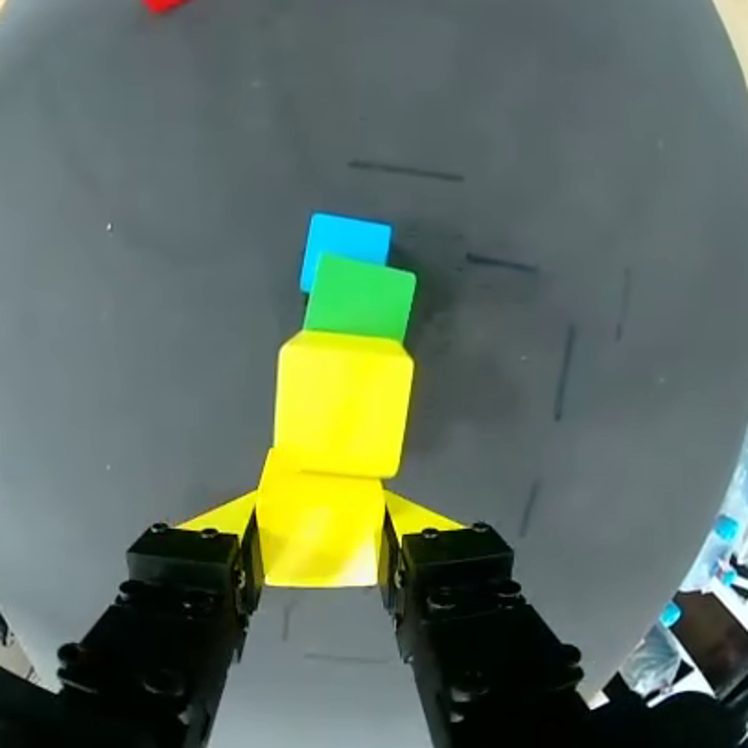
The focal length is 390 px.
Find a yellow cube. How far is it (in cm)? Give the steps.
Position in the image: (345, 385)
Edges: (276, 397), (406, 411)
Span in the image = √((406 - 276)² + (411 - 397)²) = 131 px
Real span ≈ 3.0 cm
Distance = focal length × real span / span in the image = 390 × 3.0 / 131 = 8.9 cm
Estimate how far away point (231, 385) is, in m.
0.18
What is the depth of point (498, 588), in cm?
6.2
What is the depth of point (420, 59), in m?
0.15
